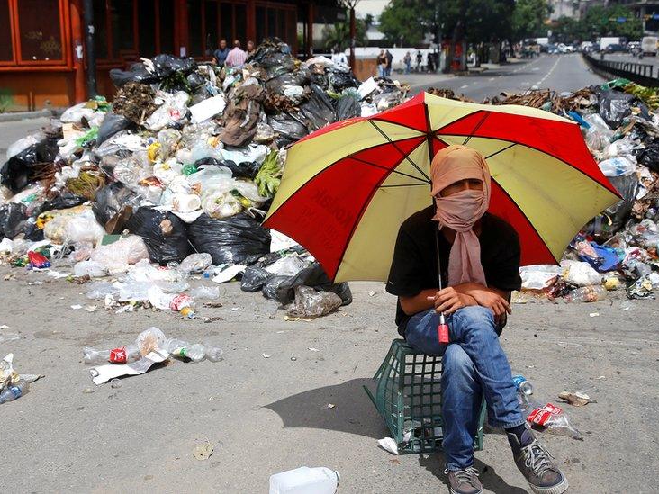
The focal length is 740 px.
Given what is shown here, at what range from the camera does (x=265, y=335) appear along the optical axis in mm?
4850

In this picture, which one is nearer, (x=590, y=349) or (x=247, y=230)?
(x=590, y=349)

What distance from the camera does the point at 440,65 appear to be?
52.5 metres

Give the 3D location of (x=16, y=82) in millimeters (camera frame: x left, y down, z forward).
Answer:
(7471, -3936, 17732)

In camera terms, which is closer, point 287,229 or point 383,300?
point 287,229

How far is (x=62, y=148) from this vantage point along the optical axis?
8.80 m

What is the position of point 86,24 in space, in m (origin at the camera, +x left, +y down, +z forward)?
(5.24, -4.81, 16.02)

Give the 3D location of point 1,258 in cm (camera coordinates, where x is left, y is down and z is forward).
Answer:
(299, 11, 677)

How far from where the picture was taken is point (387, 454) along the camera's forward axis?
327 cm

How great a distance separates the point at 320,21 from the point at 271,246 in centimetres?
2919

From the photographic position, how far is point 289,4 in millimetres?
30309

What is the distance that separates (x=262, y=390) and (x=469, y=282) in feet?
5.13

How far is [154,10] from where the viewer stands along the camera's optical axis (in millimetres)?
21367

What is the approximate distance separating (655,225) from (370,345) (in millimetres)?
3503

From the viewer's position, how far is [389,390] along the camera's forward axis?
11.6ft

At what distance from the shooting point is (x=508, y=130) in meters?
2.98

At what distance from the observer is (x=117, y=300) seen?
5533 mm

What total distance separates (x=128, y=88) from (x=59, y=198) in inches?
77.5

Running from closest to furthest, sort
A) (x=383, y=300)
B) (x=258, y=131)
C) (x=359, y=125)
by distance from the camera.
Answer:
1. (x=359, y=125)
2. (x=383, y=300)
3. (x=258, y=131)

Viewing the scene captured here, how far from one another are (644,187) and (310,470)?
200 inches

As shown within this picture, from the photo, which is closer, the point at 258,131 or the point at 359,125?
the point at 359,125

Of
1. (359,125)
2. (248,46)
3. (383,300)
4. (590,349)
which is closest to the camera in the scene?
(359,125)

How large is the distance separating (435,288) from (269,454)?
3.52 feet
